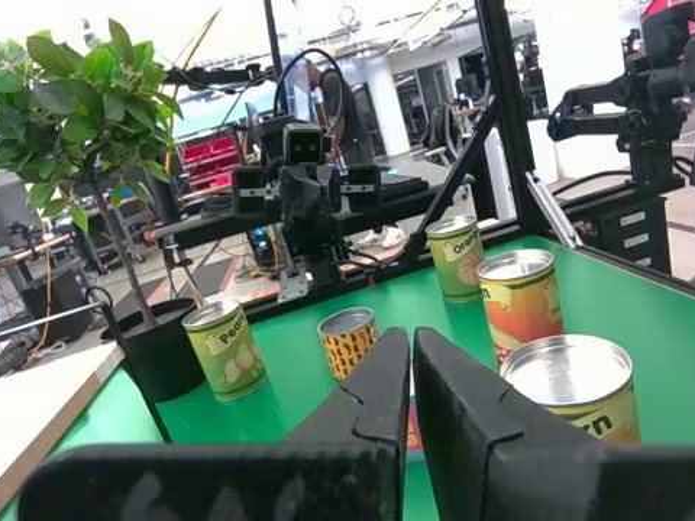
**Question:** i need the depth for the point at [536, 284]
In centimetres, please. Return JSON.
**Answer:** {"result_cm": 39.2}

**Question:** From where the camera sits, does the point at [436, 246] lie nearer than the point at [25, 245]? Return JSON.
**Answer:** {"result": true}

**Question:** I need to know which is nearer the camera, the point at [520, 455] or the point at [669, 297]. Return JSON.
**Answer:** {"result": "point at [520, 455]"}

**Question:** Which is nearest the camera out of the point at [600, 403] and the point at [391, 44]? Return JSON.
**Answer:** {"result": "point at [600, 403]"}

